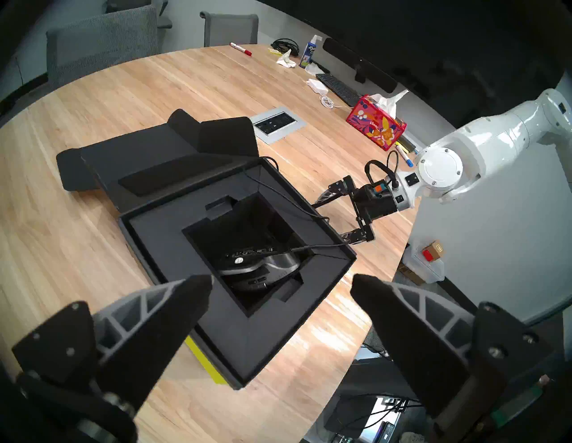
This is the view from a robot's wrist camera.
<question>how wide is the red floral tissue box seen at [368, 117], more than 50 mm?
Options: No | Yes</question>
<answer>Yes</answer>
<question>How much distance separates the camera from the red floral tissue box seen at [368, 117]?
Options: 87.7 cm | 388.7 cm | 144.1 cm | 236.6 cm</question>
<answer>87.7 cm</answer>
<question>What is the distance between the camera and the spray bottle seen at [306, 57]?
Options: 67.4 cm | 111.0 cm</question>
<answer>111.0 cm</answer>
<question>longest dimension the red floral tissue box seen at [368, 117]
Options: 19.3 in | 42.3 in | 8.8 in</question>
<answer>8.8 in</answer>
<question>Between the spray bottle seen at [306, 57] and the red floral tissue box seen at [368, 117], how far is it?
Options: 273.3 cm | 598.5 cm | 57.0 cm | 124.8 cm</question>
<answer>57.0 cm</answer>
